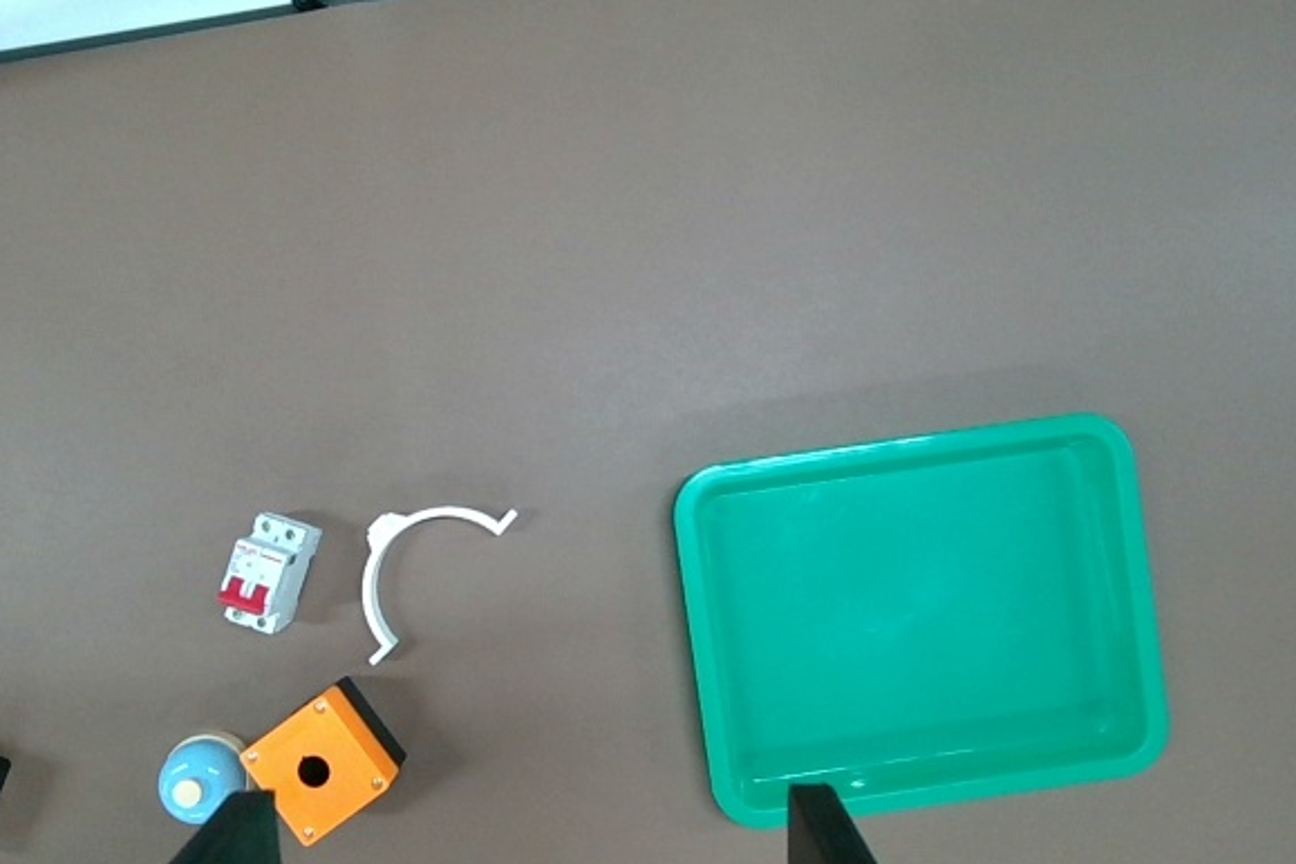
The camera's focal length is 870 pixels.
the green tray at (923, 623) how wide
Looks like 33.1 centimetres.
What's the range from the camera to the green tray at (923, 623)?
64.1 centimetres from the camera.
